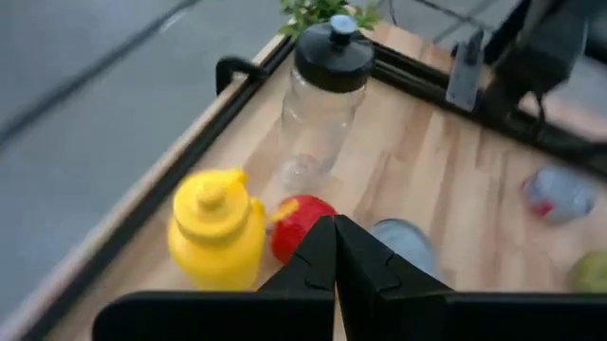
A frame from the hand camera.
Using a camera frame where z increases straight out from the lens, is the z value of the yellow squeeze bottle at 218,221 smaller than that of the red ball at 294,226?
A. no
B. yes
=> B.
With a depth crop keeping only points closer than some threshold, which of the yellow squeeze bottle at 218,221 or the red ball at 294,226 could be kept while the other is removed?
A. the yellow squeeze bottle
B. the red ball
=> A.
